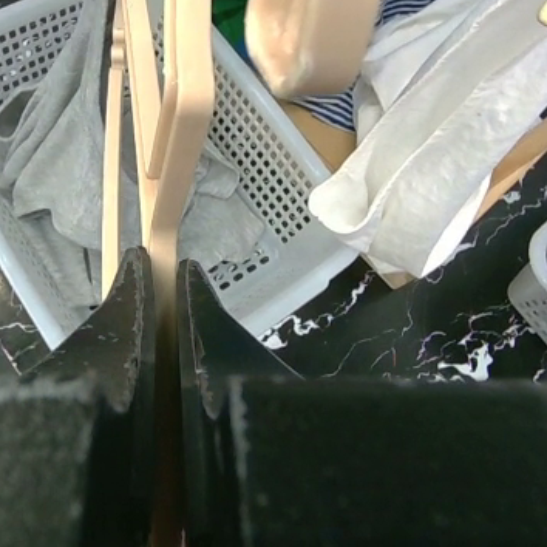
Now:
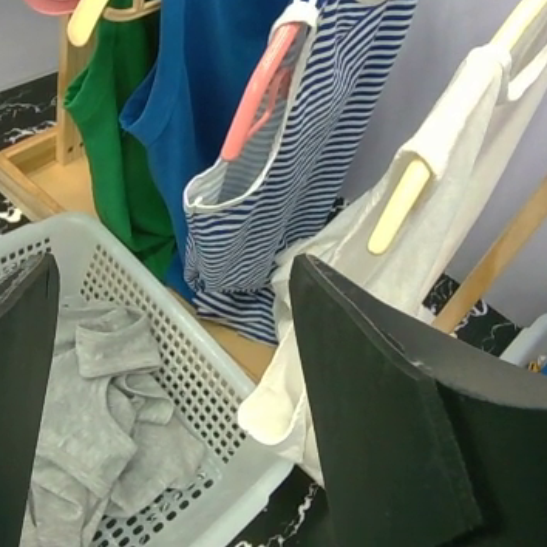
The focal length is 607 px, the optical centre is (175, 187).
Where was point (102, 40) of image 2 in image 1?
out of view
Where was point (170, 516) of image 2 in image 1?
[223, 286]
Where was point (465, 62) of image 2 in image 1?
out of view
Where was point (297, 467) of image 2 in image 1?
[360, 256]
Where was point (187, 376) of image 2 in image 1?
[254, 153]
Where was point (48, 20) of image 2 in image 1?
out of view
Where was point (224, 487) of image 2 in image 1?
[280, 265]
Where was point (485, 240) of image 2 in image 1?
out of view
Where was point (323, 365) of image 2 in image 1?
on the gripper
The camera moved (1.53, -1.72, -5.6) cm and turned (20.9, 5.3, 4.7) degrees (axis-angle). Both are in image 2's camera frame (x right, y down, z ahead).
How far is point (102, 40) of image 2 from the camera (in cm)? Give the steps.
In image 1: out of view, so can't triangulate
Depth by eye: about 49.1 cm
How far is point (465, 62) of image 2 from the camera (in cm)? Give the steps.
In image 1: out of view, so can't triangulate
Depth by eye: about 29.8 cm
